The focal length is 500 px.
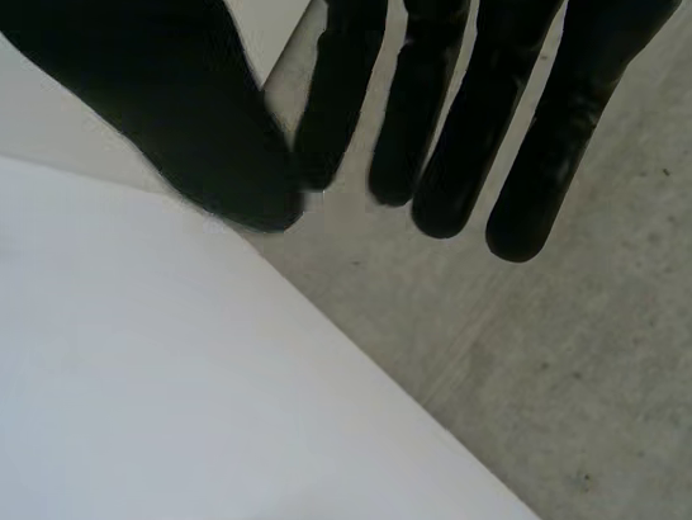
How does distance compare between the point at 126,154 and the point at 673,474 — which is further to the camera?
the point at 126,154

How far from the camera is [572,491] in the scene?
594 mm

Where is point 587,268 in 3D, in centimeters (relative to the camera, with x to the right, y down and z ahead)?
(29.8, 1.0, 60.6)

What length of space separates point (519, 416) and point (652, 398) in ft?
0.508

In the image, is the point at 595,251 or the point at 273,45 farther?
the point at 273,45

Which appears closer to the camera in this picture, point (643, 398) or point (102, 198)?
point (643, 398)

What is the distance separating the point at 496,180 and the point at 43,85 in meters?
0.630

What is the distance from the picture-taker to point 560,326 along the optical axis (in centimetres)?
61.8

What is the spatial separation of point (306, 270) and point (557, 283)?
39.6 centimetres

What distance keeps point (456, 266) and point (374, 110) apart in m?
0.287

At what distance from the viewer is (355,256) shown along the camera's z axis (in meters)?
0.789

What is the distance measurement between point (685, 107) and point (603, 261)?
0.202 metres

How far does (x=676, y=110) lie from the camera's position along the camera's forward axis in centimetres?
56.9

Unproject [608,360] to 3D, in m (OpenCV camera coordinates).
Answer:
(0.313, 0.120, 0.584)

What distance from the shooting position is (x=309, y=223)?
0.843 meters

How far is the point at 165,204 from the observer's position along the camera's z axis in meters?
0.854

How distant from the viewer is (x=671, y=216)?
0.563 meters

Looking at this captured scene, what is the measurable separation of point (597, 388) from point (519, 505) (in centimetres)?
17.4

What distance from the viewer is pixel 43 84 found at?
678 millimetres

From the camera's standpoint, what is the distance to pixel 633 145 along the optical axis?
1.938 ft

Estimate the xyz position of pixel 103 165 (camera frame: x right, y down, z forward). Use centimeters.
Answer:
(-38.5, -15.0, 79.8)
